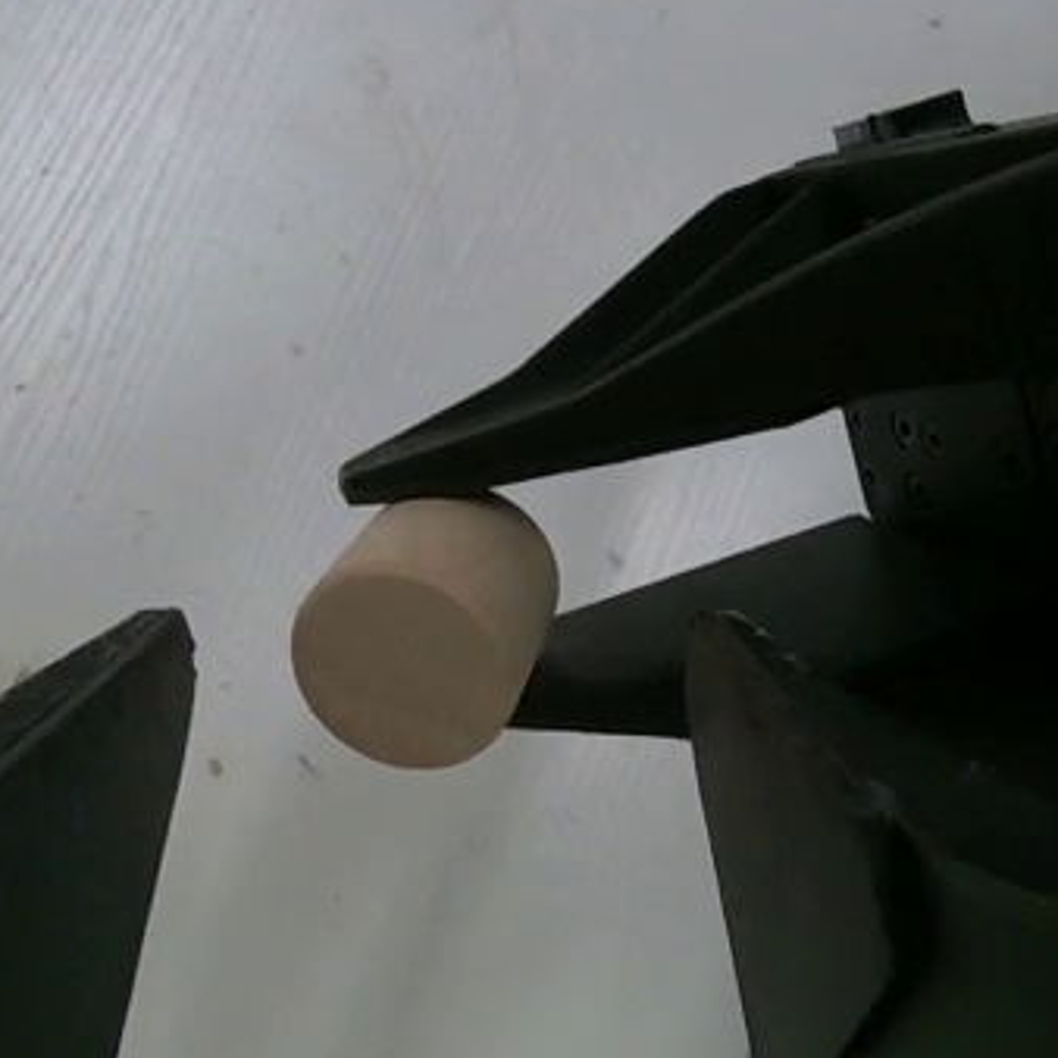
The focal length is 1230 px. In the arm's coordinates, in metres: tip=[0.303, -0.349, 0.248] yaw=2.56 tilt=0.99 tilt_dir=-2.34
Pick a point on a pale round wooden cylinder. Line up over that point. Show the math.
Pale round wooden cylinder: at (417, 640)
Where the gripper would land: (426, 635)
Error right in the picture ≈ -0.001 m
Error up in the picture ≈ -0.001 m
Picture right, in the arm's axes = (cos(yaw), sin(yaw)) = (cos(2.56), sin(2.56)) = (-0.836, 0.549)
Picture up, in the arm's axes = (-sin(yaw), cos(yaw)) = (-0.549, -0.836)
Move = error right × picture right + error up × picture up = -0.001 × (-0.836, 0.549) + (-0.001) × (-0.549, -0.836) = (0.001, 0.000) m
New position = tip + move = (0.303, -0.349) + (0.001, 0.000) = (0.304, -0.349) m
Length of the move = √(0.001² + 0.000²) = 0.001 m
Lined up before the move (within 0.02 m)? 0.001 < 0.02, so yes
